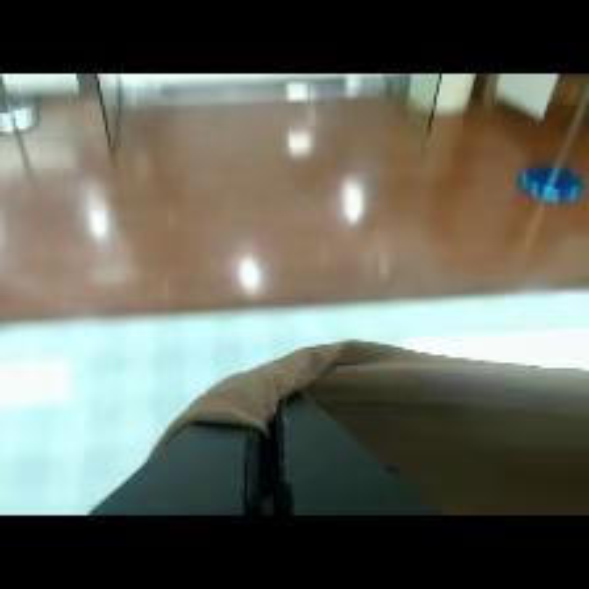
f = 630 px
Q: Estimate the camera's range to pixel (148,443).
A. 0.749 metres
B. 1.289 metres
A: A
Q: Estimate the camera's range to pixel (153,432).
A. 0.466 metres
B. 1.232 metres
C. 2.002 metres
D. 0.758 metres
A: D
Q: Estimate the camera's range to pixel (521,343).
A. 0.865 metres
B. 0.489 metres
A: A
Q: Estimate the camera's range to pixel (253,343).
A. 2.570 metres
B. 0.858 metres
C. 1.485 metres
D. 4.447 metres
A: B
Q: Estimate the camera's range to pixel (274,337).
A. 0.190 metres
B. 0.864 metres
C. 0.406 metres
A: B
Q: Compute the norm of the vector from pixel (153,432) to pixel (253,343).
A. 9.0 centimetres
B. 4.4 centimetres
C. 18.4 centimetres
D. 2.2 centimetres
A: C
